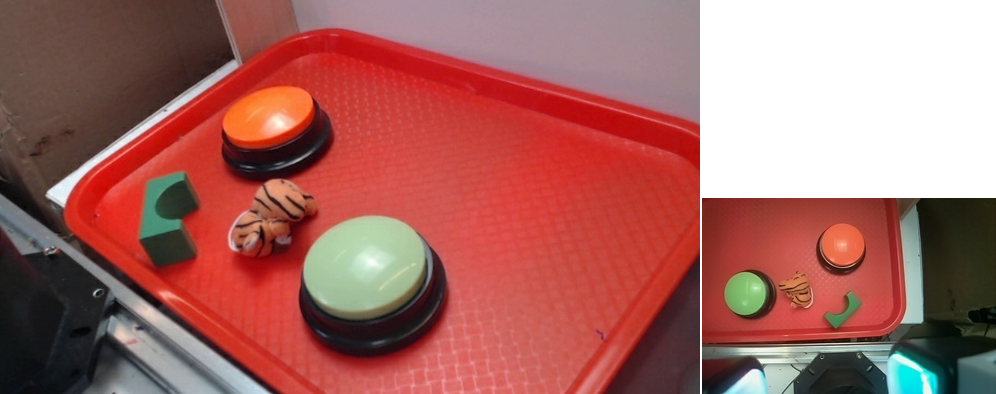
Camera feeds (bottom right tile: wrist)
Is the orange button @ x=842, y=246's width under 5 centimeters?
no
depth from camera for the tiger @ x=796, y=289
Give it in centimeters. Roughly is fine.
The tiger @ x=796, y=289 appears at a camera distance of 27 centimeters.
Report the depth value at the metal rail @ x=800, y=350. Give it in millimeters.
The distance from the camera to the metal rail @ x=800, y=350 is 293 millimeters.
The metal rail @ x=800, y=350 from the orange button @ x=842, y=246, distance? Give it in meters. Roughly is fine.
The segment joining the metal rail @ x=800, y=350 and the orange button @ x=842, y=246 has a length of 0.19 meters.
